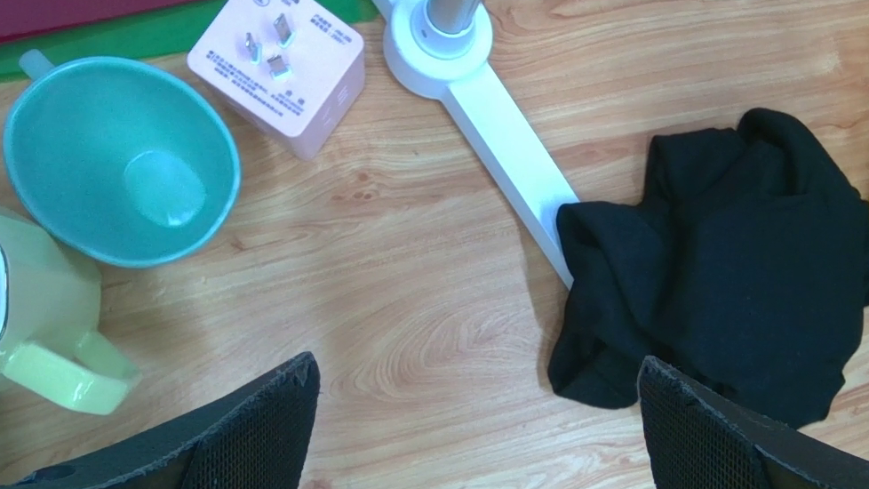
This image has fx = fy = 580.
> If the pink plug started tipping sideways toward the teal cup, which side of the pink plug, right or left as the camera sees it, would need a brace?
left
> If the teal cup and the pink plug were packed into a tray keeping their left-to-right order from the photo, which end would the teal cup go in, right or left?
left
